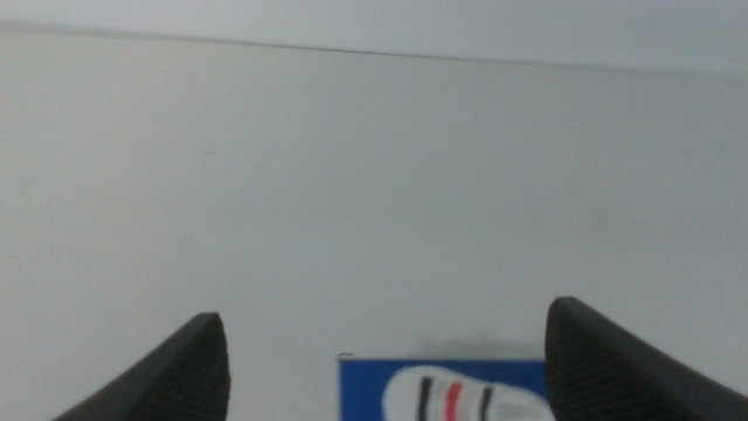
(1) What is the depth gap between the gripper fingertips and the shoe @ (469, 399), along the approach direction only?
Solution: Roughly 0.220m.
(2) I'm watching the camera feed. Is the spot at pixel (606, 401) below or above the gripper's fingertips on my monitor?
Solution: Below.
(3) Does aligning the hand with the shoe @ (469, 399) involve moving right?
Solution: Yep.
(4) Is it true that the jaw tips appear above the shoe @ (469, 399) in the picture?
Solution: Yep.
